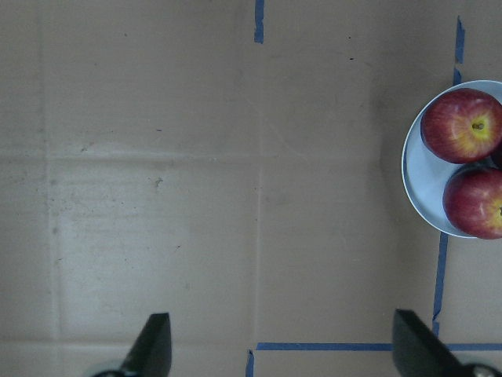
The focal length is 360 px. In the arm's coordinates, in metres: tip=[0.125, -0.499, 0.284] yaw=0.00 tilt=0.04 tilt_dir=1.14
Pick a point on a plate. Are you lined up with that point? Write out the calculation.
Plate: at (426, 173)
Spot straight below the gripper: (260, 222)
Error right in the image ≈ 0.200 m
Error up in the image ≈ 0.056 m
Image right, in the arm's axes = (cos(yaw), sin(yaw)) = (cos(0.00), sin(0.00)) = (1.000, 0.000)
Image up, in the arm's axes = (-sin(yaw), cos(yaw)) = (0.000, 1.000)
Move = error right × image right + error up × image up = 0.200 × (1.000, 0.000) + 0.056 × (0.000, 1.000) = (0.200, 0.056) m
Target = tip + move = (0.125, -0.499) + (0.200, 0.056) = (0.325, -0.443) m
Distance to move = √(0.200² + 0.056²) = 0.208 m
Lined up (within 0.02 m)? 0.208 ≥ 0.02, so no
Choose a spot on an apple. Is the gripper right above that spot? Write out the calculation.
Apple: at (460, 125)
Spot straight below the gripper: (260, 222)
Error right in the image ≈ 0.203 m
Error up in the image ≈ 0.106 m
Image right, in the arm's axes = (cos(yaw), sin(yaw)) = (cos(0.00), sin(0.00)) = (1.000, 0.000)
Image up, in the arm's axes = (-sin(yaw), cos(yaw)) = (0.000, 1.000)
Move = error right × image right + error up × image up = 0.203 × (1.000, 0.000) + 0.106 × (0.000, 1.000) = (0.203, 0.106) m
Target = tip + move = (0.125, -0.499) + (0.203, 0.106) = (0.328, -0.393) m
Distance to move = √(0.203² + 0.106²) = 0.229 m
Lined up (within 0.02 m)? 0.229 ≥ 0.02, so no
